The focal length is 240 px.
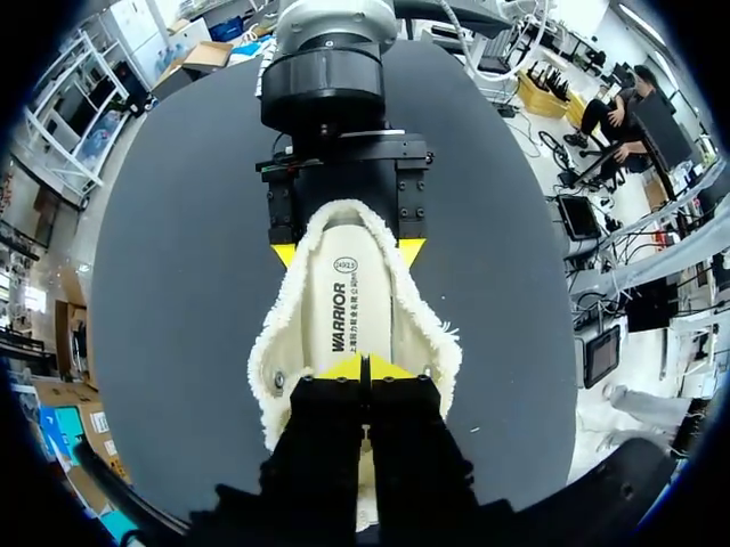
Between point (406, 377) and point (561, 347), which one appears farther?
point (561, 347)

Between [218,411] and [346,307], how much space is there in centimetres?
17.1

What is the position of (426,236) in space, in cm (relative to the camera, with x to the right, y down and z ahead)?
(4.2, -2.2, 16.9)

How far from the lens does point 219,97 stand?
0.277 meters

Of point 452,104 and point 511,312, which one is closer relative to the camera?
point 511,312

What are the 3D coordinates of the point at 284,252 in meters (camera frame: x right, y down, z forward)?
(-0.065, -0.012, 0.181)

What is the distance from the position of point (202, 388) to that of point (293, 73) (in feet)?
0.859

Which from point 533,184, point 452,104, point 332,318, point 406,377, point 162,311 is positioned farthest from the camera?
point 452,104

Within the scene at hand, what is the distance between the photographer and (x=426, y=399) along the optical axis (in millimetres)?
66

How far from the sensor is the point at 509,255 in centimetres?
20.8

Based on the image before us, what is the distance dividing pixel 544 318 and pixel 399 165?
203 millimetres

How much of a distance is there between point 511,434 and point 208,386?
11.83 inches

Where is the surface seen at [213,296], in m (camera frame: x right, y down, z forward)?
(-0.147, 0.028, 0.196)

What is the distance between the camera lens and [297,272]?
14.5 centimetres

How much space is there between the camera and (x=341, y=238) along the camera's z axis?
174mm

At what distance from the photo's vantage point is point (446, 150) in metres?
0.238

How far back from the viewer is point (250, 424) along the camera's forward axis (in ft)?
0.549

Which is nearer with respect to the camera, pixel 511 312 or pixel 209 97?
pixel 511 312

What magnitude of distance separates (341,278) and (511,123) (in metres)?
1.849

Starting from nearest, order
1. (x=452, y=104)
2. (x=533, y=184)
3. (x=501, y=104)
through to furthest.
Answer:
(x=533, y=184), (x=452, y=104), (x=501, y=104)

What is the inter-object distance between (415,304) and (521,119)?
2.008 meters

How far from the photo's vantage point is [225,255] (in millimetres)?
206

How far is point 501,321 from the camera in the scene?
7.57 inches
